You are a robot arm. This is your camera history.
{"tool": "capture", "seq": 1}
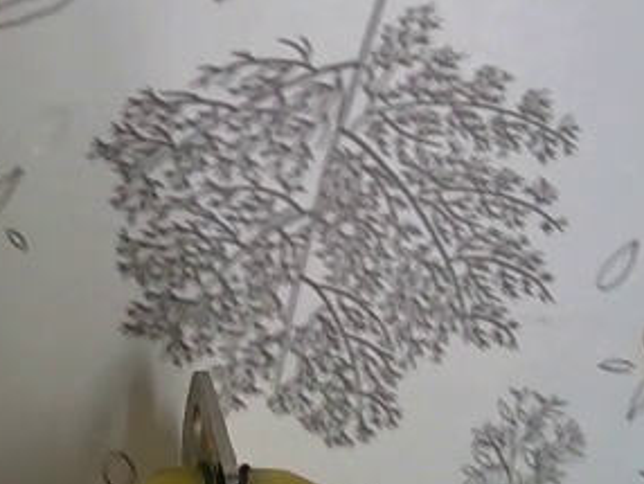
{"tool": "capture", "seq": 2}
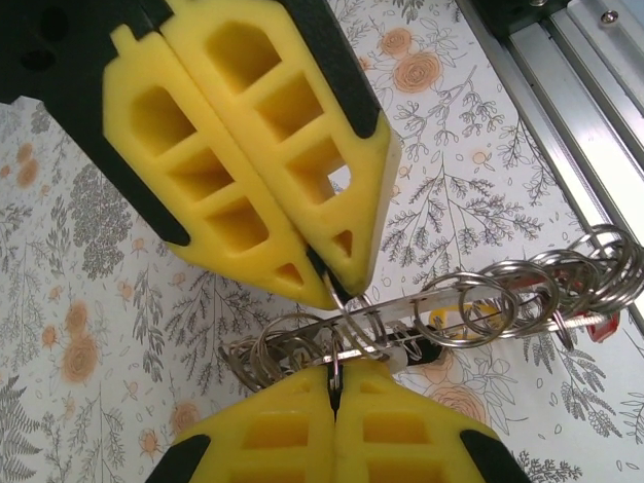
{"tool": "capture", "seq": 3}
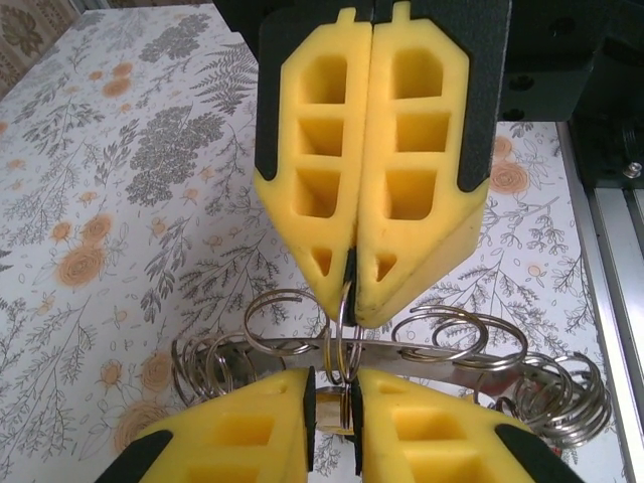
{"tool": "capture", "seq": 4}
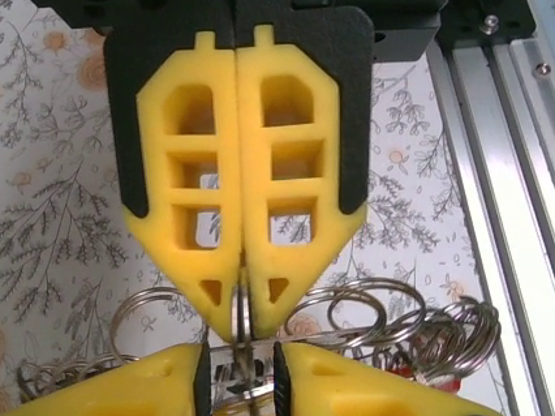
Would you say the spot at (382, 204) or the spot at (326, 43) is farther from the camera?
The spot at (382, 204)
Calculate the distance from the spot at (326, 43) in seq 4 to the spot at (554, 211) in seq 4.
11.9 inches
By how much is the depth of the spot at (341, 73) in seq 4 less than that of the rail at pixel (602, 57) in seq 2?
6.8 inches
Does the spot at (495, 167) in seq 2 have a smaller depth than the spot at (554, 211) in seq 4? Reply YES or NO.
YES
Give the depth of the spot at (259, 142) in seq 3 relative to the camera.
3.5 inches
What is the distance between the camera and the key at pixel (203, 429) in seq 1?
4.4 inches
